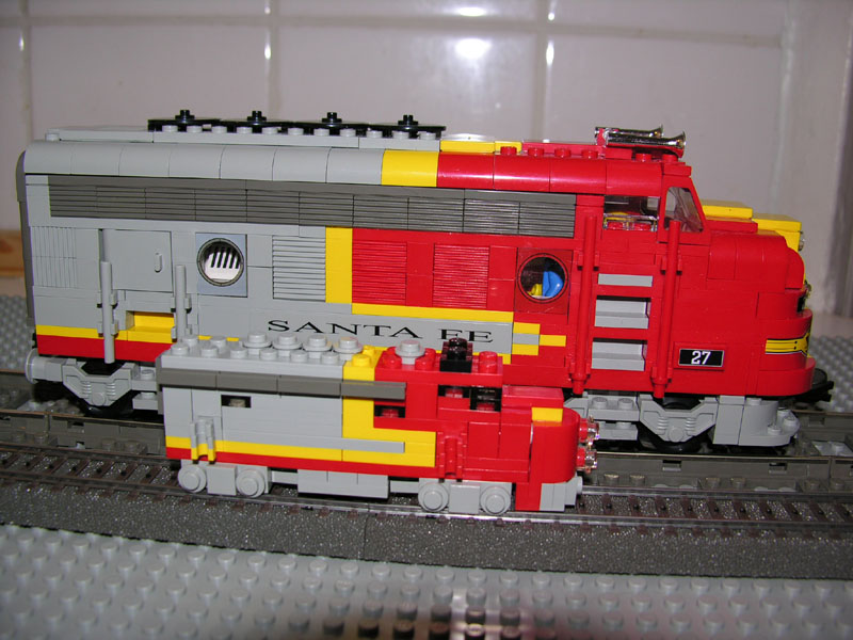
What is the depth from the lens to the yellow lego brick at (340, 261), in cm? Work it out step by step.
Edges: (339, 228), (338, 303)
Physical size across the line of sight ≈ 2.2 cm
Size in the image = √((339 − 338)² + (303 − 228)²) = 75 px
Focal length ≈ 860 px
Distance = focal length × physical size / size in the image = 860 × 2.2 / 75 = 25.2 cm
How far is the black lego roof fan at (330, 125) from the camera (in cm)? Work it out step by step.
Edges: (292, 123), (370, 126)
Physical size across the line of sight ≈ 2.4 cm
Size in the image = √((370 − 292)² + (126 − 123)²) = 78 px
Distance = focal length × physical size / size in the image = 860 × 2.4 / 78 = 26.5 cm
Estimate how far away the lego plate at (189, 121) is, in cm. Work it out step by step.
Edges: (147, 122), (222, 122)
Physical size across the line of sight ≈ 2.4 cm
Size in the image = 222 − 147 = 75 px
Distance = focal length × physical size / size in the image = 860 × 2.4 / 75 = 27.5 cm
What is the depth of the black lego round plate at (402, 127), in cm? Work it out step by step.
Edges: (369, 125), (445, 129)
Physical size across the line of sight ≈ 2.4 cm
Size in the image = √((445 − 369)² + (129 − 125)²) = 76 px
Distance = focal length × physical size / size in the image = 860 × 2.4 / 76 = 27.2 cm
